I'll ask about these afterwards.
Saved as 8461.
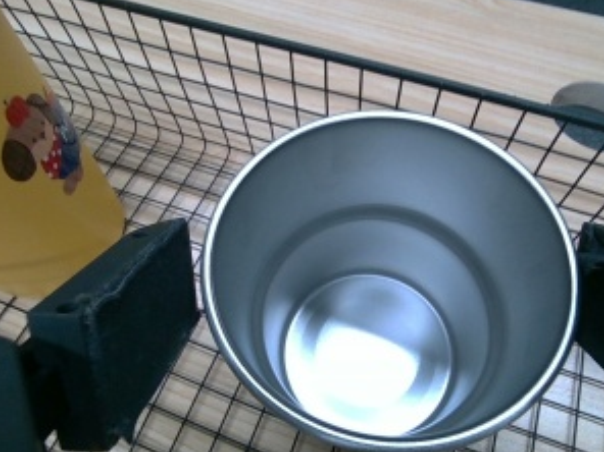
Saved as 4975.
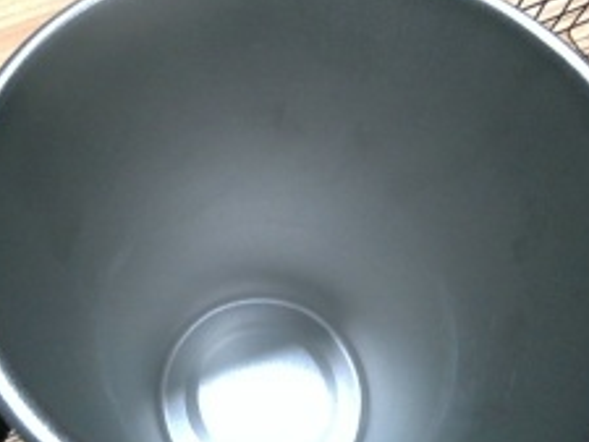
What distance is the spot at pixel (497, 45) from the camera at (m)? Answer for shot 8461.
about 0.247 m
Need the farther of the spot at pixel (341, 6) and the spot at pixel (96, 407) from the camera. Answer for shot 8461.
the spot at pixel (341, 6)
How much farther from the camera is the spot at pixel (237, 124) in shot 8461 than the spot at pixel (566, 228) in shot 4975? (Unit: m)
0.153 m
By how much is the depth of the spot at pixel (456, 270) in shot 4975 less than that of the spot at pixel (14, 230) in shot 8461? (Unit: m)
0.047 m
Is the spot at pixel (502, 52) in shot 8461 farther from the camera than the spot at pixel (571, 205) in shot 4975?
yes
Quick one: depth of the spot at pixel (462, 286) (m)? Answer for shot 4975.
about 0.098 m
